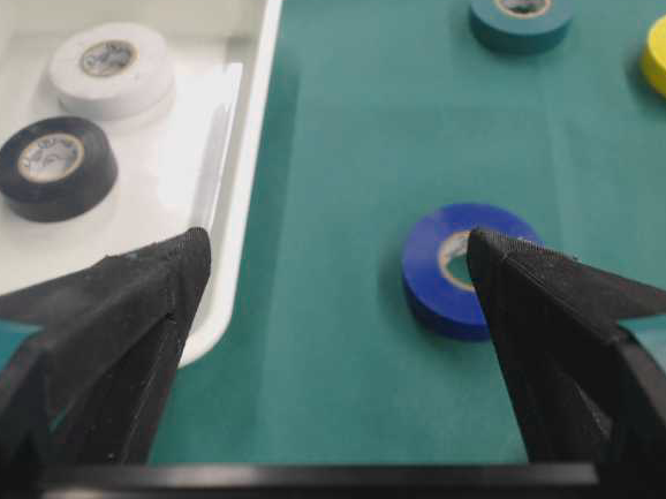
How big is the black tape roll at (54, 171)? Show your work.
Physical size ~ 6.6 cm
Edge pixels: (0, 191), (110, 147)
Apparent size = sqrt((110 - 0)**2 + (191 - 147)**2) = 118 px
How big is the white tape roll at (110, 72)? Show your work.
Physical size ~ 7.6 cm
Edge pixels: (56, 90), (169, 52)
Apparent size = sqrt((169 - 56)**2 + (90 - 52)**2) = 119 px
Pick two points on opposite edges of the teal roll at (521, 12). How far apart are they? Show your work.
Physical size ~ 6.8 cm
Edge pixels: (470, 12), (572, 12)
Apparent size = 572 - 470 = 102 px
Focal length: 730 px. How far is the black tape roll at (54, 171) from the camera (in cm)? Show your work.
Depth = focal length * physical size / apparent size = 730 * 6.6 / 118 = 40.8 cm
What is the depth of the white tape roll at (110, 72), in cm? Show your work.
Depth = focal length * physical size / apparent size = 730 * 7.6 / 119 = 46.6 cm
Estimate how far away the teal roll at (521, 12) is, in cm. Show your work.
Depth = focal length * physical size / apparent size = 730 * 6.8 / 102 = 48.7 cm
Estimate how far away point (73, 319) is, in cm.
10.2
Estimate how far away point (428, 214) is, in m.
0.400
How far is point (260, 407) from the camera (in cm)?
36.0
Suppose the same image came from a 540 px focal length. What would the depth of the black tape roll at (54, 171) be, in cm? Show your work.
Depth = focal length * physical size / apparent size = 540 * 6.6 / 118 = 30.2 cm
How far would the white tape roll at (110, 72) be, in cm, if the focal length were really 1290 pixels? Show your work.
Depth = focal length * physical size / apparent size = 1290 * 7.6 / 119 = 82.4 cm
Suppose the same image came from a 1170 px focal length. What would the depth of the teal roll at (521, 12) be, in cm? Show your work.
Depth = focal length * physical size / apparent size = 1170 * 6.8 / 102 = 78.0 cm
